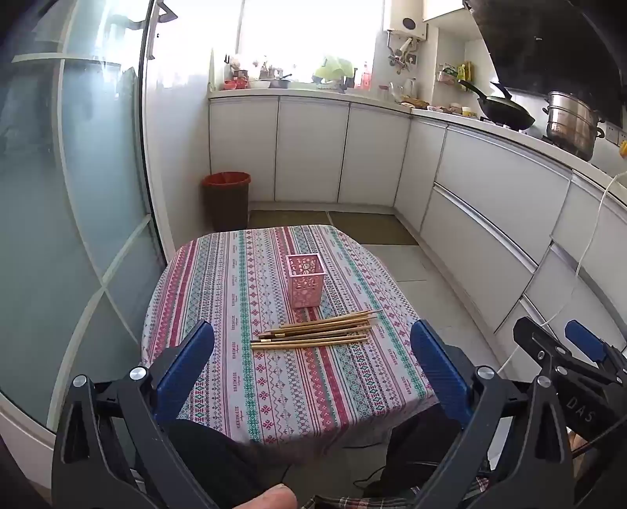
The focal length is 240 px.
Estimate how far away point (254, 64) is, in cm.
137.5
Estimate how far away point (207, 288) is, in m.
0.567
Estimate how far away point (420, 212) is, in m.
1.266
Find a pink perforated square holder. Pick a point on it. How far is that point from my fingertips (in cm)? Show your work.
Where the fingertips would meet: at (313, 319), depth ≈ 13.1 cm
Pink perforated square holder: at (305, 284), depth ≈ 50.7 cm
Forward = object depth - fingertip depth = 50.7 - 13.1 = 37.6 cm
Right of the fingertips ≈ -1.8 cm
Down from the fingertips ≈ 2.4 cm
Distance = √(forward² + right² + down²) = √(37.6² + (-1.8)² + 2.4²) = 37.7 cm
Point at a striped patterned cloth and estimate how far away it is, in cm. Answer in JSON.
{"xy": [234, 313], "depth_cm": 51.1}
